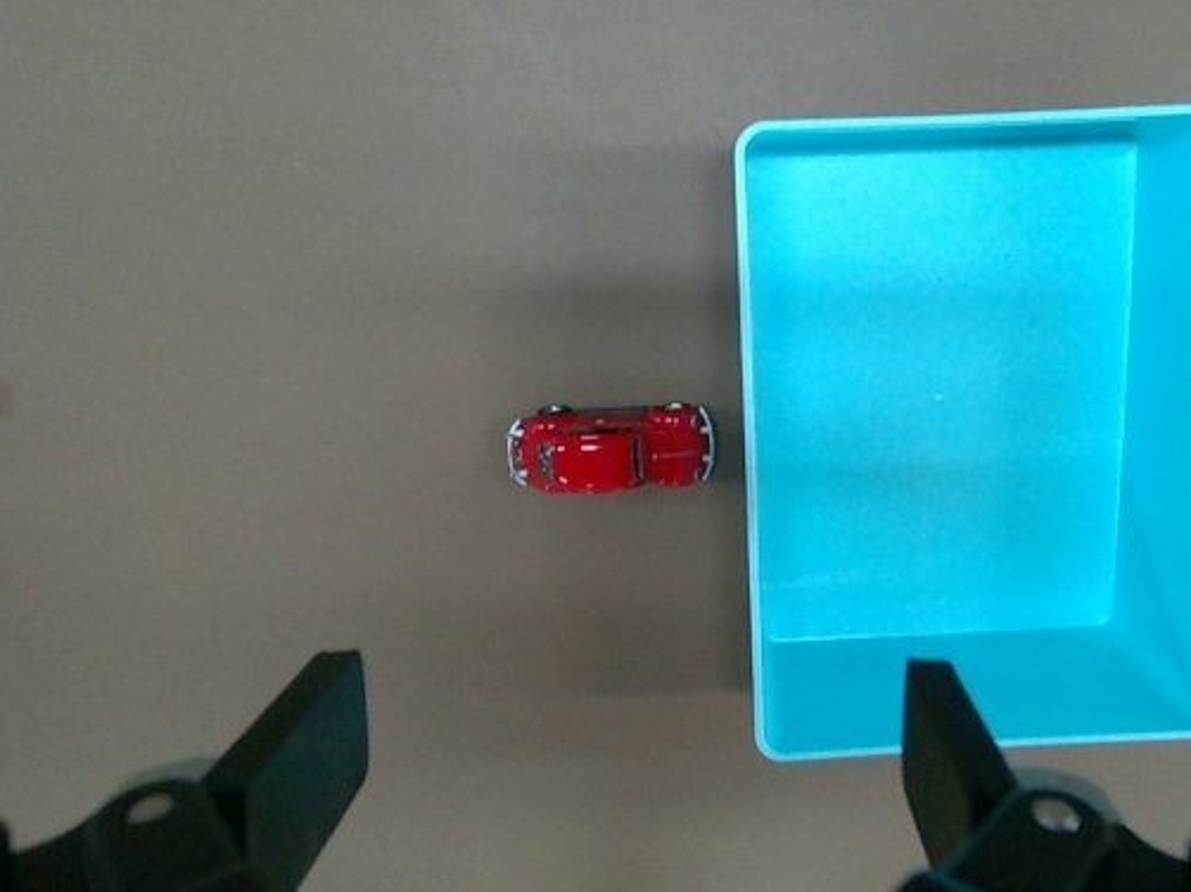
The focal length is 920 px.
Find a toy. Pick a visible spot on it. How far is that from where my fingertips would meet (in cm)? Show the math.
Where the fingertips would meet: pixel (642, 681), depth ≈ 16.4 cm
Toy: pixel (610, 451), depth ≈ 49.6 cm
Ahead = object depth − fingertip depth = 49.6 − 16.4 = 33.2 cm
Right of the fingertips ≈ -3.9 cm
Down from the fingertips ≈ -0.4 cm
Distance = √(ahead² + right² + down²) = √(33.2² + (-3.9)² + (-0.4)²) = 33.4 cm
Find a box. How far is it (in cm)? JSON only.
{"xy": [1185, 487], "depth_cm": 48.1}
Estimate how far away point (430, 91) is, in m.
0.492
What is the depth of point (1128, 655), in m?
0.534
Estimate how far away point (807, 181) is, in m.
0.505
